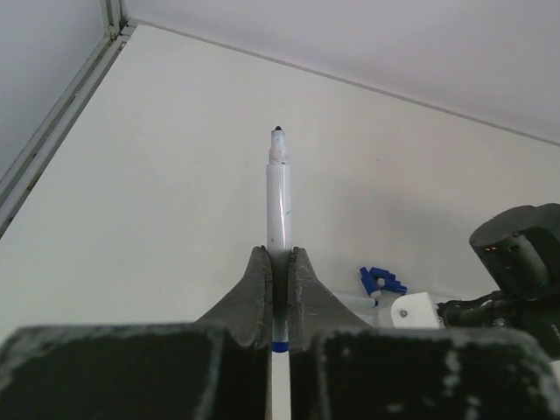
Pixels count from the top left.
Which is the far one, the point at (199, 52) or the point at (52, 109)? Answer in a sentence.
When the point at (199, 52) and the point at (52, 109) are compared by camera distance, the farther is the point at (199, 52).
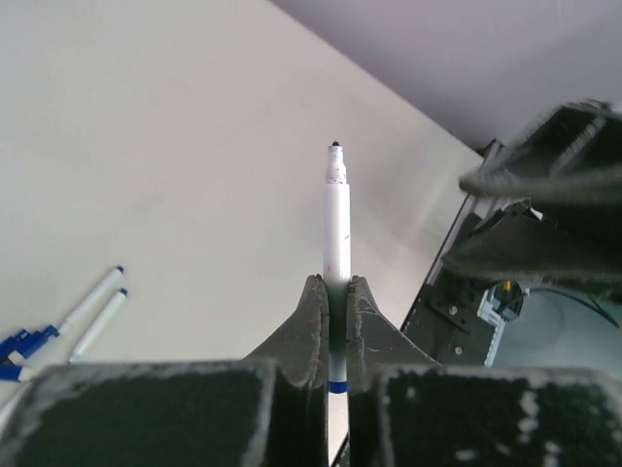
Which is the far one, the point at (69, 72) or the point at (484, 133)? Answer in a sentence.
When the point at (69, 72) and the point at (484, 133) are compared by camera distance, the farther is the point at (484, 133).
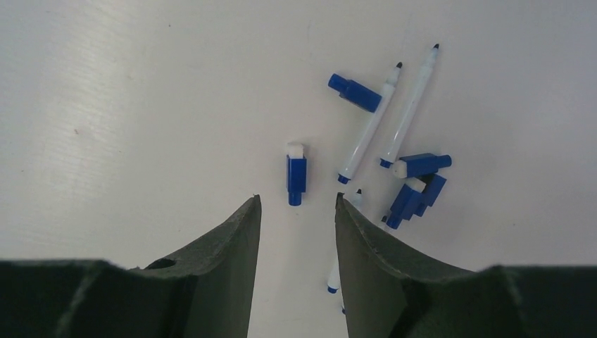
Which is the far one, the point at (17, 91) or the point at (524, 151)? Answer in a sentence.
When the point at (17, 91) and the point at (524, 151) are compared by camera distance, the farther is the point at (524, 151).
